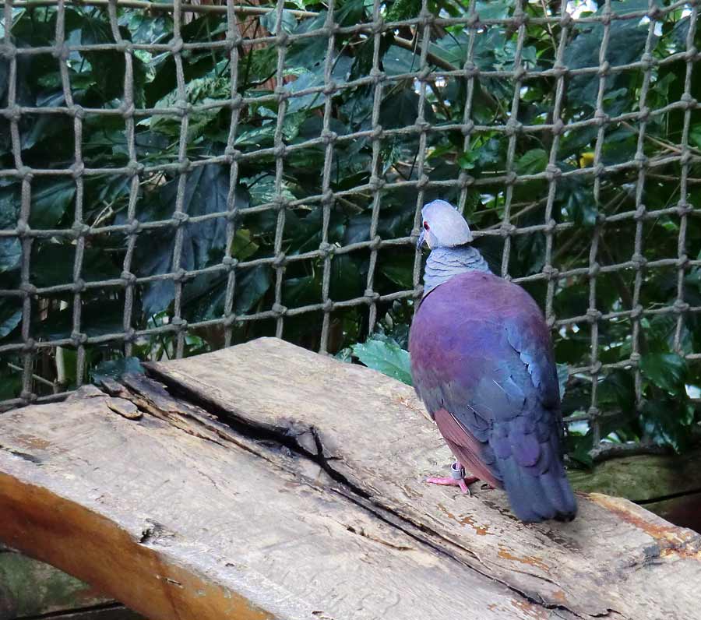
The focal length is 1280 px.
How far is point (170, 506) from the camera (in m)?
1.051
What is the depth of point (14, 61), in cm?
128.9
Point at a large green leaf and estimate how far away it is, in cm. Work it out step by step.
Pixel: (194, 234)
Endpoints: (142, 308), (223, 166)
Span in the image = sqrt((223 - 142)**2 + (308 - 166)**2) = 163 px
True span ~ 18.0 cm
Distance from the camera = focal length * true span / span in the image = 1280 * 18.0 / 163 = 141.3 cm
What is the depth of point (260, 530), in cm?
103.1
